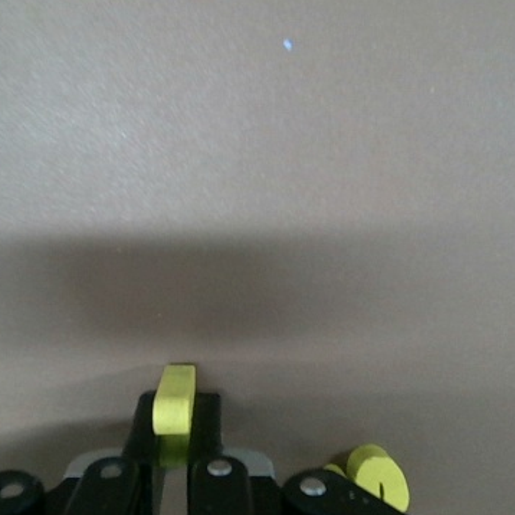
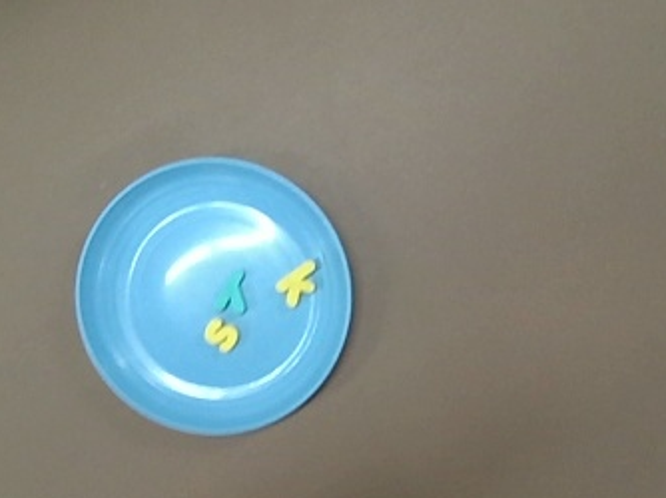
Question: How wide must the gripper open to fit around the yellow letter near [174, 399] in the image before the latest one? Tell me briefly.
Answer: Somewhere near 1.0 centimeters.

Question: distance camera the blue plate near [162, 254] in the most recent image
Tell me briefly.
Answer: Depth: 56.7 centimeters.

